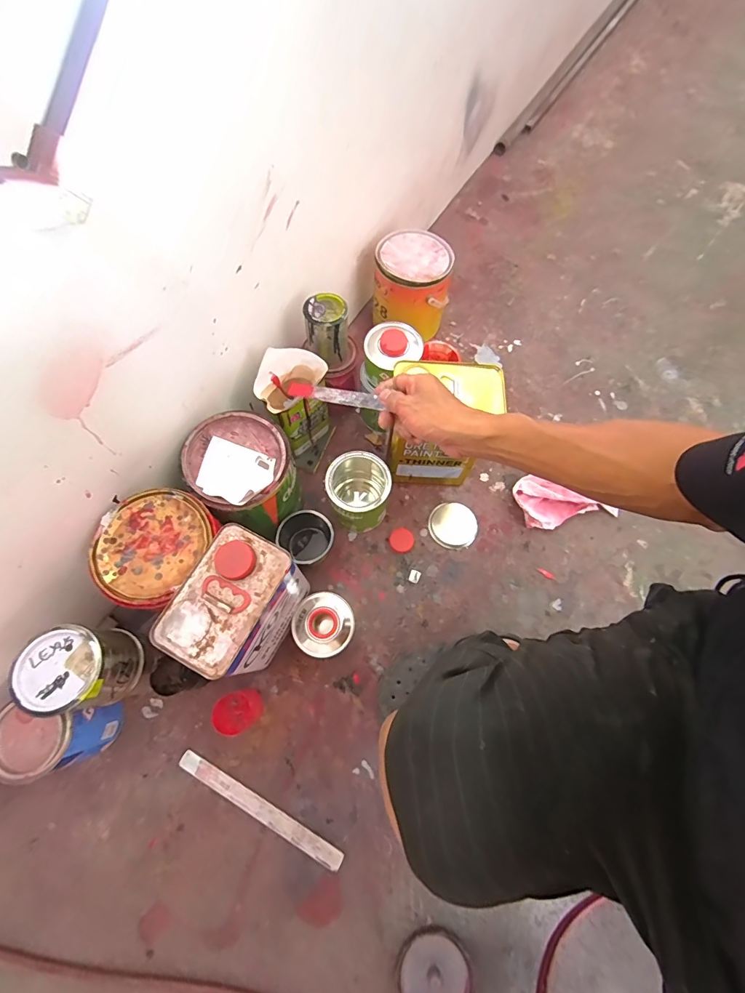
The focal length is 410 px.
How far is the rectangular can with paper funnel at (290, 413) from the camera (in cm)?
75.0
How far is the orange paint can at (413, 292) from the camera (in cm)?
88.3
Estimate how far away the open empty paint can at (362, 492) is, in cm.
74.1
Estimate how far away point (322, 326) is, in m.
0.69
